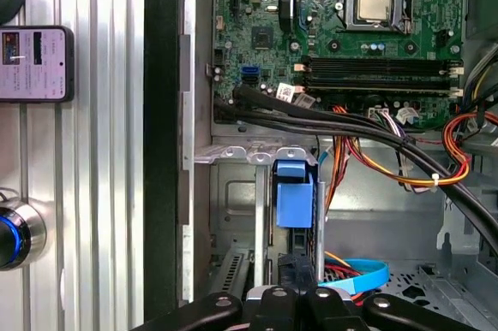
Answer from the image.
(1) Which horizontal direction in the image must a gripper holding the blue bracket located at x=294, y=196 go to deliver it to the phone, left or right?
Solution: Left
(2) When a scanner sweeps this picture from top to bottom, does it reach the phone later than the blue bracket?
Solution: No
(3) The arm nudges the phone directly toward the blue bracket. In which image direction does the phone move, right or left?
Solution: Right
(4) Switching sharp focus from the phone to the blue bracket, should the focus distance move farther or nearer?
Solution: Nearer
